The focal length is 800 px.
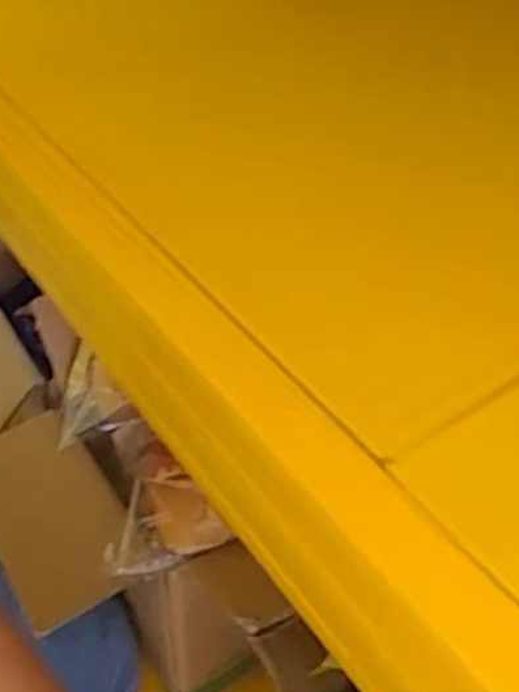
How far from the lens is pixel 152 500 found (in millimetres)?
408

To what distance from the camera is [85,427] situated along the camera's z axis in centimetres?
45.3

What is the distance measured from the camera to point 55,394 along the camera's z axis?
1.644ft

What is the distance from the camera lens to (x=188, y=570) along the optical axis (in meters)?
0.406

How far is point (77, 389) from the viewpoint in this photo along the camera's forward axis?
1.511 ft

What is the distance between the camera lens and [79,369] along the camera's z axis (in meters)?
0.460

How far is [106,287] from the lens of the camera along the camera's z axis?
264 millimetres

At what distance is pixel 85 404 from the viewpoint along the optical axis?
17.96 inches
